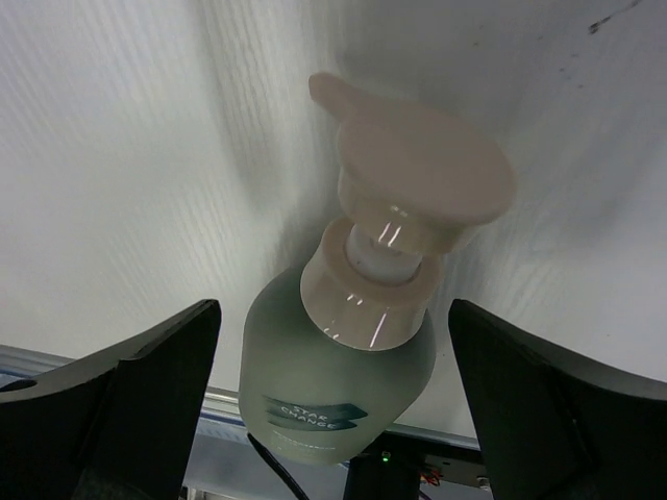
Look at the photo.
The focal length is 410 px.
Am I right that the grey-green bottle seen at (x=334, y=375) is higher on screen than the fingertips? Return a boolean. false
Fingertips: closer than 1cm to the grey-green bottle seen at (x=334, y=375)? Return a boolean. false
